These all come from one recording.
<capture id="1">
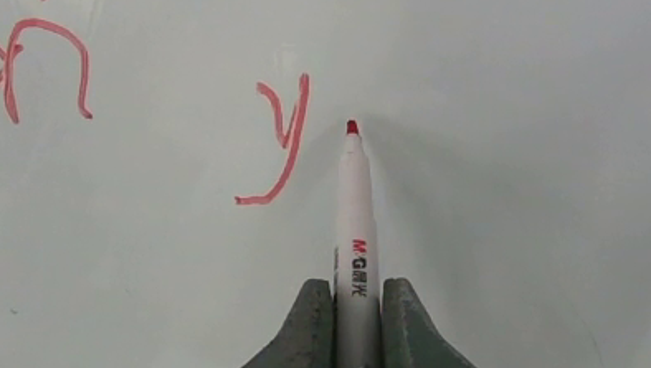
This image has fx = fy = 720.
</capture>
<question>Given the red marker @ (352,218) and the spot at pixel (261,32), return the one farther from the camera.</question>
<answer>spot at pixel (261,32)</answer>
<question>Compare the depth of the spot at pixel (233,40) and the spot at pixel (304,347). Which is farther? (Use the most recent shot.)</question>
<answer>spot at pixel (233,40)</answer>
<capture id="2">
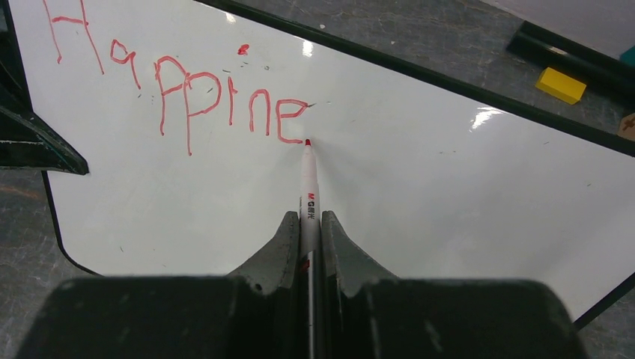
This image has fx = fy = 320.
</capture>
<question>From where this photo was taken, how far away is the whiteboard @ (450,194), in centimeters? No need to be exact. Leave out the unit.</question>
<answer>18</answer>
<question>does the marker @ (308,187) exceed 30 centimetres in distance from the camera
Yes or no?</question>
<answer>No.</answer>
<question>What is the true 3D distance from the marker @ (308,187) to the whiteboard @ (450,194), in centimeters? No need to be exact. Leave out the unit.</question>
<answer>8</answer>
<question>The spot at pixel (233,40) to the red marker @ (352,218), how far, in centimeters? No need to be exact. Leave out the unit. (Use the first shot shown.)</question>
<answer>7</answer>
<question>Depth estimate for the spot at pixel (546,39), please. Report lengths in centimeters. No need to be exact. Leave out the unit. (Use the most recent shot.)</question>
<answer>40</answer>
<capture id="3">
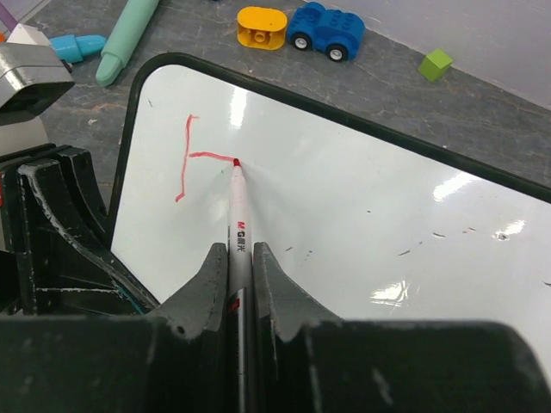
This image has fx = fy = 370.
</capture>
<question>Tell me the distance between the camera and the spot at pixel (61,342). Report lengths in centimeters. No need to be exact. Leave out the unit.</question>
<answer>3</answer>
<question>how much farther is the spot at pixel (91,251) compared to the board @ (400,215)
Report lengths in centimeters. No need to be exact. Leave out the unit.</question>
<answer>3</answer>
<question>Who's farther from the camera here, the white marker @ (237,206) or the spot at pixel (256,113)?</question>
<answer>spot at pixel (256,113)</answer>
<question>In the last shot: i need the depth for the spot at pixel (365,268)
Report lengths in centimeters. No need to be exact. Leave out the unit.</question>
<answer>19</answer>
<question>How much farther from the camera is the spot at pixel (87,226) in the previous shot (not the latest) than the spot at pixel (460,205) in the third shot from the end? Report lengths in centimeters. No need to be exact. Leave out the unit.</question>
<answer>10</answer>
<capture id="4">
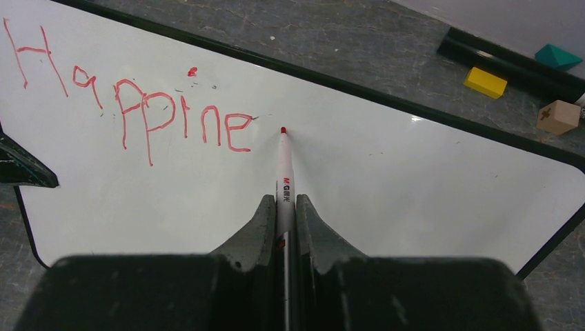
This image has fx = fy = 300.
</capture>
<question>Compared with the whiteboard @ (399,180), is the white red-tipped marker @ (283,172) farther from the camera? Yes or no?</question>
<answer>No.</answer>
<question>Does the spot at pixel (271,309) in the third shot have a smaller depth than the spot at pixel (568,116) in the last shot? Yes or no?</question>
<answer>Yes.</answer>
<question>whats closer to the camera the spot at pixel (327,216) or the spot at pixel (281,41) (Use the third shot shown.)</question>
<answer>spot at pixel (327,216)</answer>
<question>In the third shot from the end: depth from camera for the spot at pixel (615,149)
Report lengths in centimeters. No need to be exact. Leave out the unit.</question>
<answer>15</answer>
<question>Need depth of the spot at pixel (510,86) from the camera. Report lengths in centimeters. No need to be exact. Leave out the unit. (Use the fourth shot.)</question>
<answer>42</answer>
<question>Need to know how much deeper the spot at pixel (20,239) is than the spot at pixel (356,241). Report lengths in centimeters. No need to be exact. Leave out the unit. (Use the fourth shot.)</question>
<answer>16</answer>
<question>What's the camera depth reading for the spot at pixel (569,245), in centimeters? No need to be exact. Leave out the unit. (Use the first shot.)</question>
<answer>19</answer>
